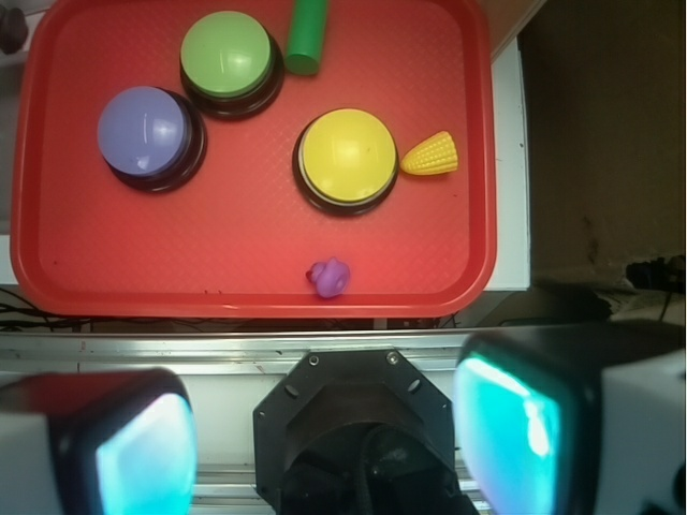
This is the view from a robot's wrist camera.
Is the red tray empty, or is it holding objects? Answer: The red tray is holding several objects.
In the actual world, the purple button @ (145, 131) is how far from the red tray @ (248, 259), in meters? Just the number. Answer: 0.13
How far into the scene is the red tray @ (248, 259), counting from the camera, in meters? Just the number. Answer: 0.30
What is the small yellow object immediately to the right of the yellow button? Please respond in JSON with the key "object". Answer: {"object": "toy corn cob"}
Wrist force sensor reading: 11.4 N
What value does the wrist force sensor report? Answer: The wrist force sensor reports 11.4 N.
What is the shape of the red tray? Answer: The red tray is rectangular with rounded corners.
